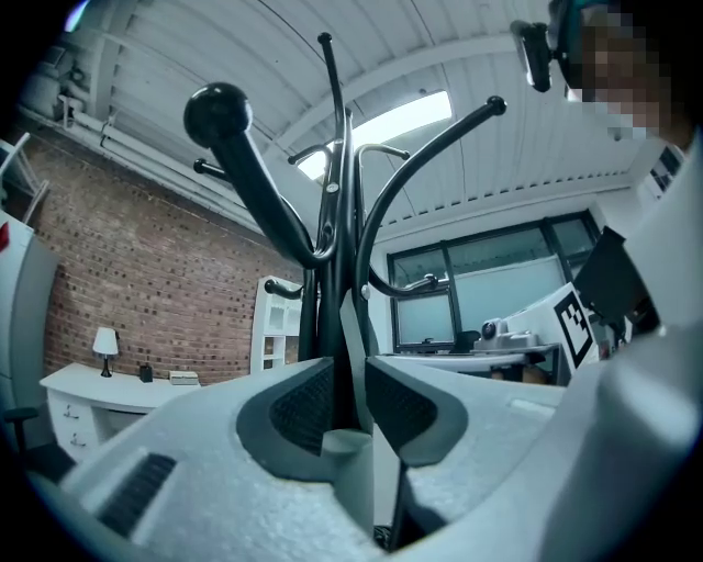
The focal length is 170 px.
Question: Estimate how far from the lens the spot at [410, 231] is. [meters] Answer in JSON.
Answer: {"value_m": 2.34}

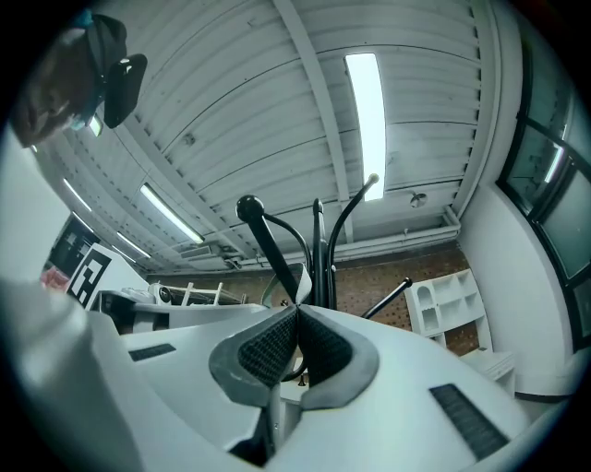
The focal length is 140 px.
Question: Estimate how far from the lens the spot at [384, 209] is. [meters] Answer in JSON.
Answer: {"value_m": 1.77}

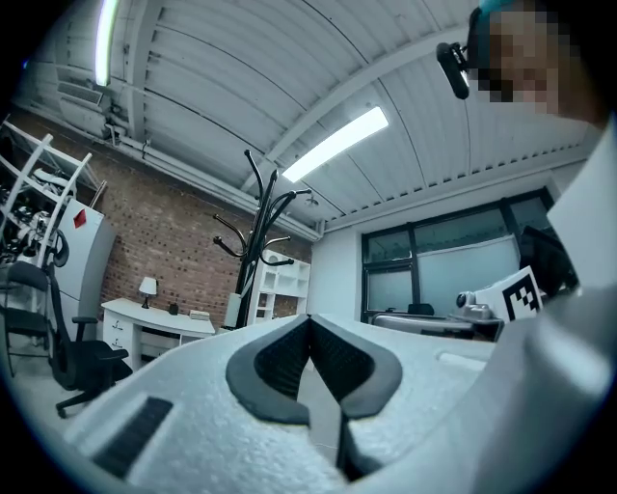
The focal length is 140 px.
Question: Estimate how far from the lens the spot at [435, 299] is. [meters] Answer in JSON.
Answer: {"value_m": 1.68}

